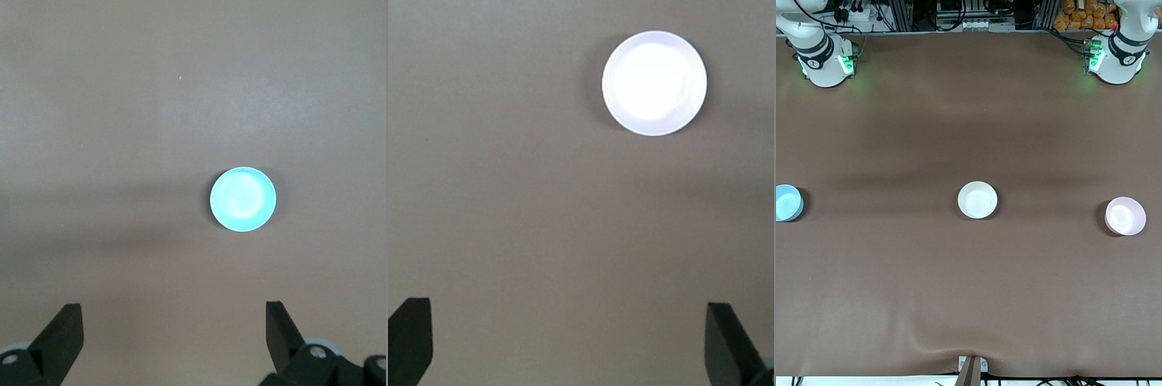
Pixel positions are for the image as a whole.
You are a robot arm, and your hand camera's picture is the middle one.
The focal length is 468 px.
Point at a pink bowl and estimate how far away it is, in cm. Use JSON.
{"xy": [654, 83], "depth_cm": 57.9}
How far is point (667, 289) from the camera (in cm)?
63.8
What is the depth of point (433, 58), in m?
0.591
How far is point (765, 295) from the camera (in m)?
0.630
